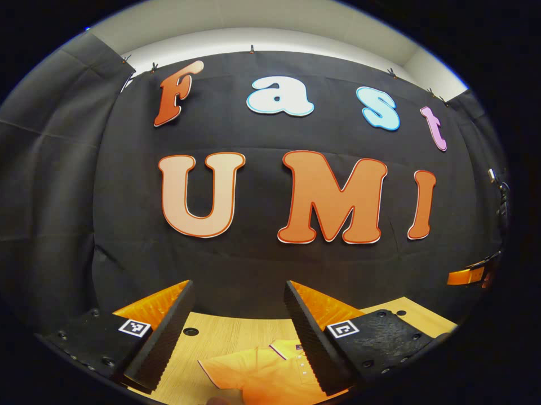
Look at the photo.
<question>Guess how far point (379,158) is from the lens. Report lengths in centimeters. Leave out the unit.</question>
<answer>51</answer>
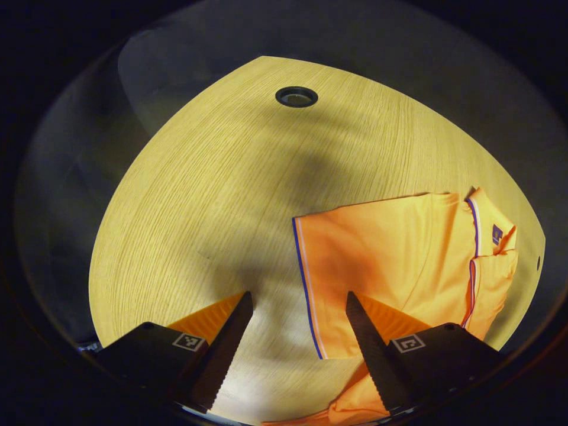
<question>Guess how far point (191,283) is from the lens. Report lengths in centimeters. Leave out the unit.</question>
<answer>15</answer>
